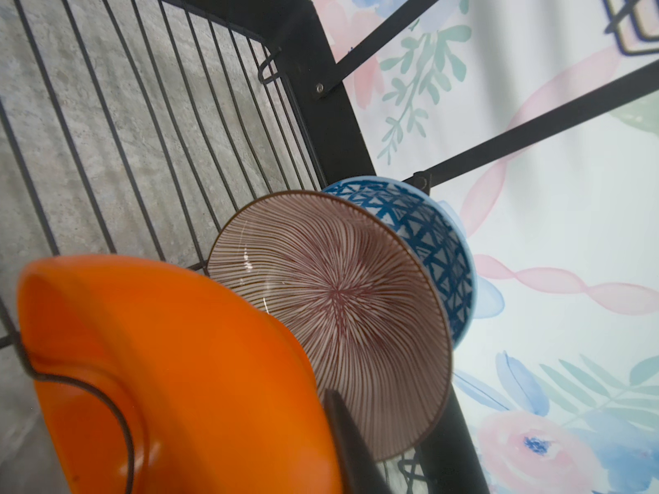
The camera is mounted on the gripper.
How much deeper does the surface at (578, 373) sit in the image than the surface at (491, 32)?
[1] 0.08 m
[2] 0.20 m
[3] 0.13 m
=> [1] 0.08 m
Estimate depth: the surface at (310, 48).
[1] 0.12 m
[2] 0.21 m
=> [2] 0.21 m
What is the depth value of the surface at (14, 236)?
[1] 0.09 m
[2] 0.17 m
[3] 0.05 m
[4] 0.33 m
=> [1] 0.09 m
